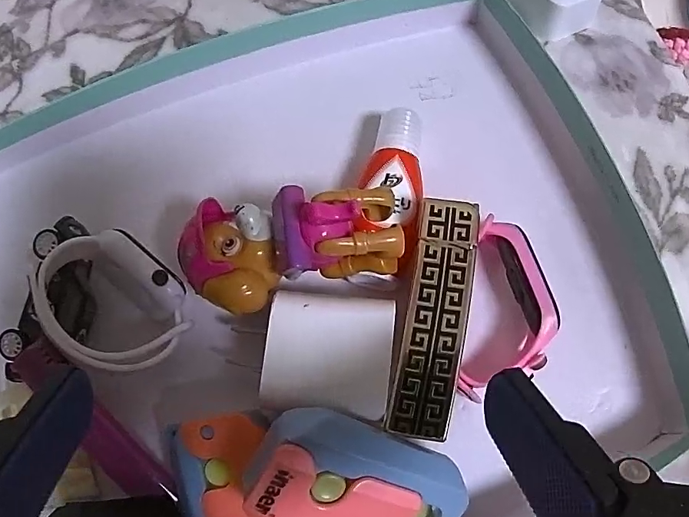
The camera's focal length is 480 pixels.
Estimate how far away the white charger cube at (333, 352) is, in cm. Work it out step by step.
Actual size ≈ 4.2 cm
Edges: (265, 344), (391, 360)
Size in the image = √((391 − 265)² + (360 − 344)²) = 127 px
Distance from the camera = focal length × actual size / size in the image = 480 × 4.2 / 127 = 15.9 cm
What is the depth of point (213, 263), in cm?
15.9
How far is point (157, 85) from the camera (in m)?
0.221
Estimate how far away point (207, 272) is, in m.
0.161
